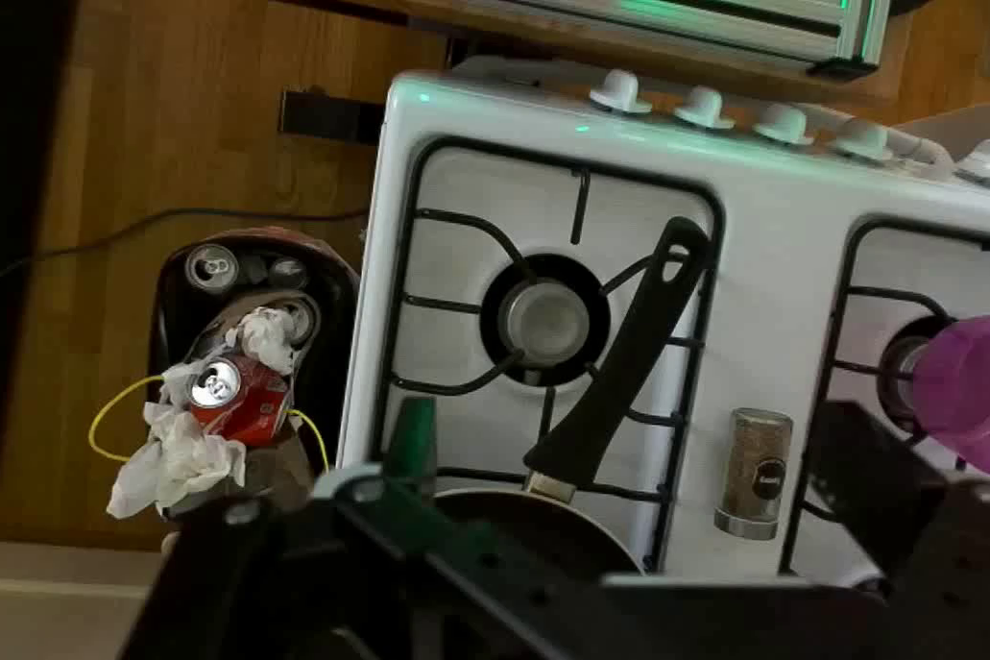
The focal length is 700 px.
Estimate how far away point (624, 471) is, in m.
0.540
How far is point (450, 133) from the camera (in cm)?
49.3
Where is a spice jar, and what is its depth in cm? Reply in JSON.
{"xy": [755, 473], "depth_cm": 52.7}
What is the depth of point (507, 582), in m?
0.087
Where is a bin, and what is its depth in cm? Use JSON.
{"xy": [253, 254], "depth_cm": 89.1}
